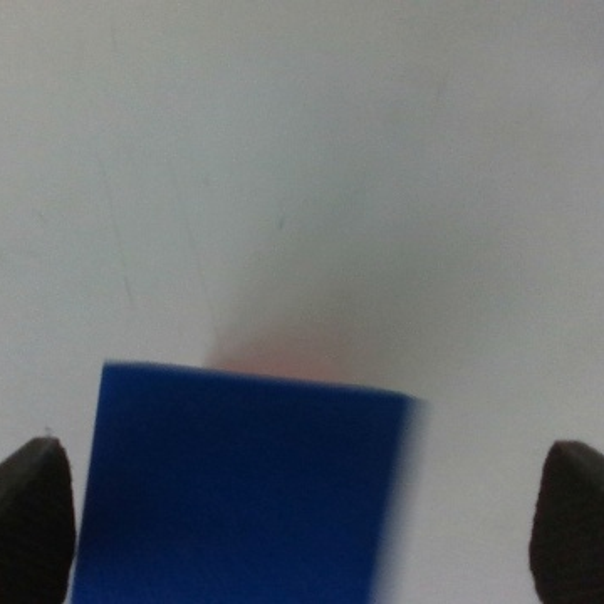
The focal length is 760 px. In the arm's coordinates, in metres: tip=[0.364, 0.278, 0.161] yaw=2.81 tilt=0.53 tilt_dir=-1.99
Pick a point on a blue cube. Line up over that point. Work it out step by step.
Blue cube: pixel (244, 492)
Going straight down, the gripper lands at: (285, 501)
Offset right in the image ~ -0.007 m
Offset up in the image ~ 0.002 m
Image right, in the arm's axes = (cos(yaw), sin(yaw)) = (cos(2.81), sin(2.81)) = (-0.946, 0.326)
Image up, in the arm's axes = (-sin(yaw), cos(yaw)) = (-0.326, -0.946)
Move = offset right * image right + offset up * image up = -0.007 * (-0.946, 0.326) + 0.002 * (-0.326, -0.946) = (0.006, -0.004) m
New position = tip + move = (0.364, 0.278) + (0.006, -0.004) = (0.370, 0.274) m
Length of the move = sqrt(0.006**2 + (-0.004)**2) = 0.007 m
Lined up already (within 0.02 m)? 0.007 < 0.02, so yes
